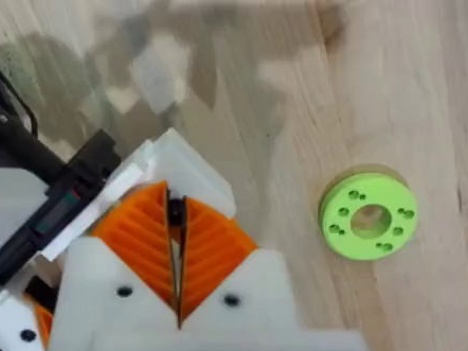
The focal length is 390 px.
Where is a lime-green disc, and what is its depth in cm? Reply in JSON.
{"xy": [367, 207], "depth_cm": 38.3}
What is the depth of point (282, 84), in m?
0.348
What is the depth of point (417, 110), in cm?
35.0
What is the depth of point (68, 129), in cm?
37.4
